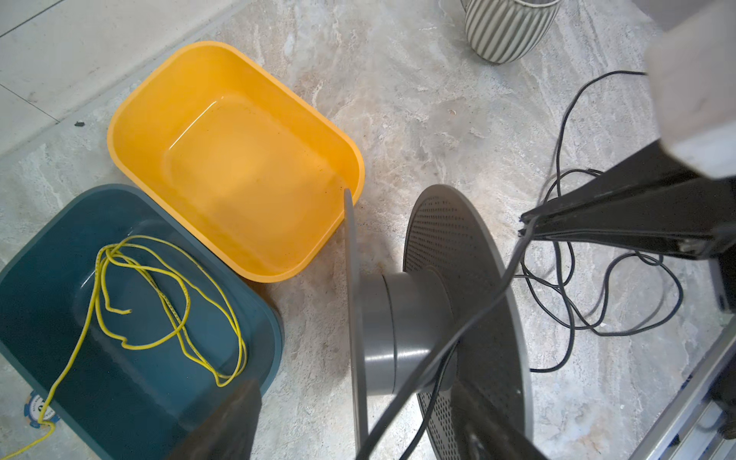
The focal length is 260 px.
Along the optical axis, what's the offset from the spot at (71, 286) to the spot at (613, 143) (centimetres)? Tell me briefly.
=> Close to 7 centimetres.
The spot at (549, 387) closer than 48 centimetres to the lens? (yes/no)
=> Yes
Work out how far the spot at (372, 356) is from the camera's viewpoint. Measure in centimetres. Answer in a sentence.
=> It's about 15 centimetres away.
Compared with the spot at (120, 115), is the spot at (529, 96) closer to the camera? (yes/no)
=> No
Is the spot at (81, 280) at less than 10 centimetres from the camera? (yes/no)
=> No
